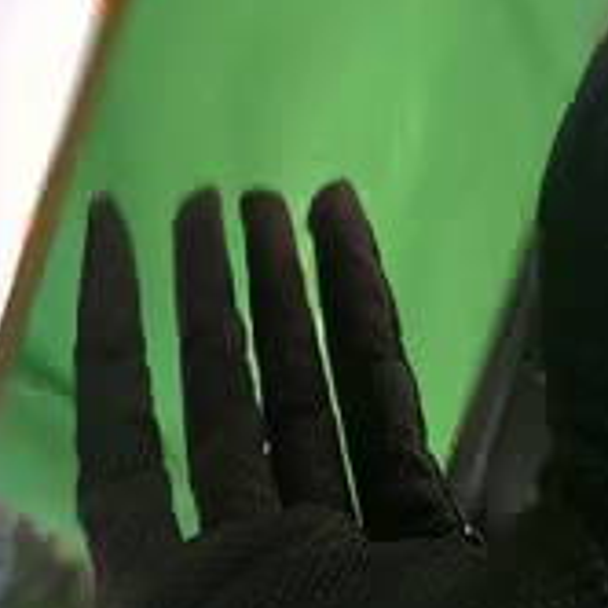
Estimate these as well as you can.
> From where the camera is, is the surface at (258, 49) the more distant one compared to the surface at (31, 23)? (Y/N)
Y
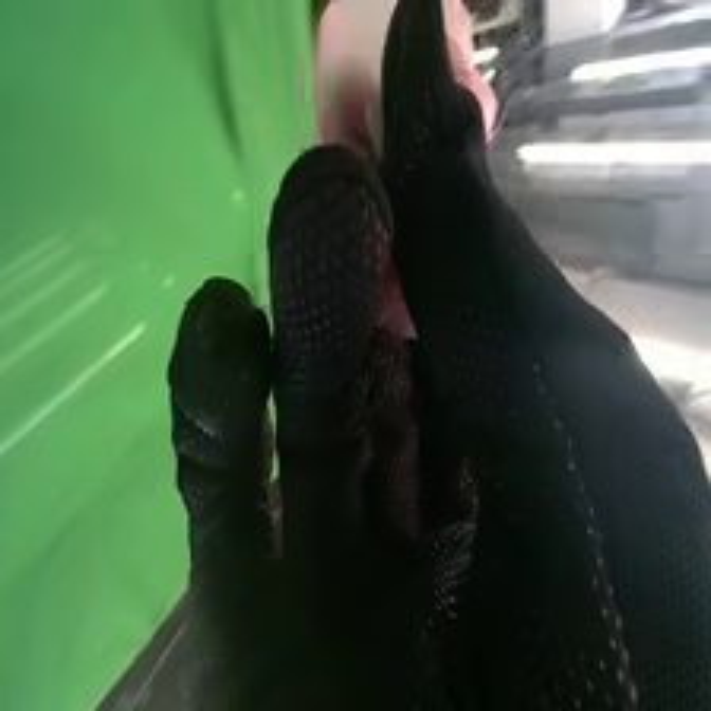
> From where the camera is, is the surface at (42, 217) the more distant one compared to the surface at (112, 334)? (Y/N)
N
